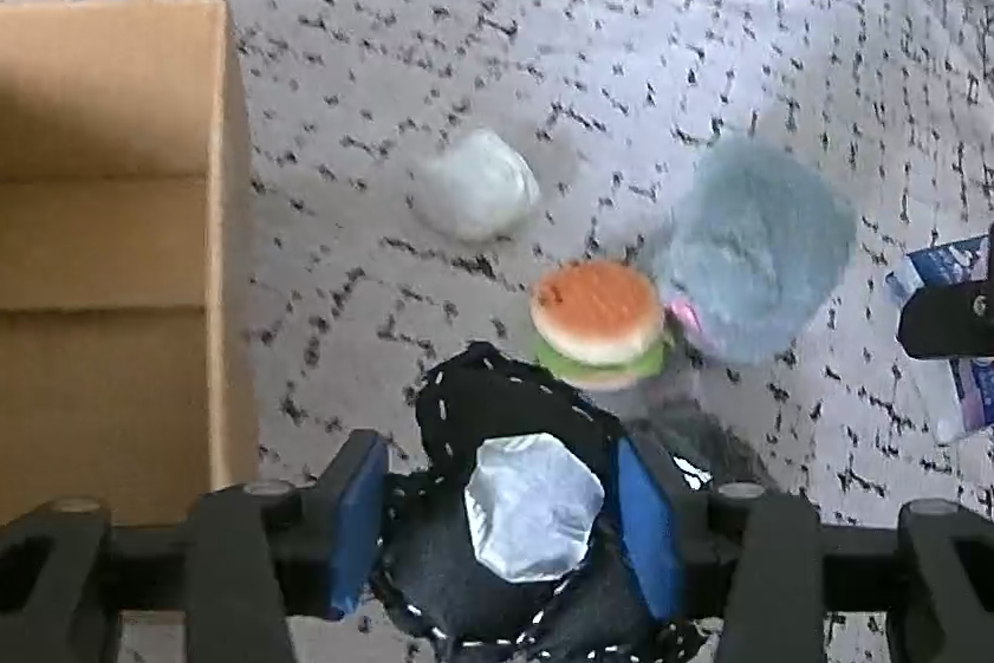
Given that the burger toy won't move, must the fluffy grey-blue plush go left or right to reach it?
left
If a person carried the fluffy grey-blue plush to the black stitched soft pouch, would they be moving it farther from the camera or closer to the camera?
closer
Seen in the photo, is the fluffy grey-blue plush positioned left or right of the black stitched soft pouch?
right
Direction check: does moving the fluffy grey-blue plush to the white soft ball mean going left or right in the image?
left
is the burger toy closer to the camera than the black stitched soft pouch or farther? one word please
farther
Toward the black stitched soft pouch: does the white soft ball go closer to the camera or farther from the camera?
closer
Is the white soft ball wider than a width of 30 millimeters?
yes
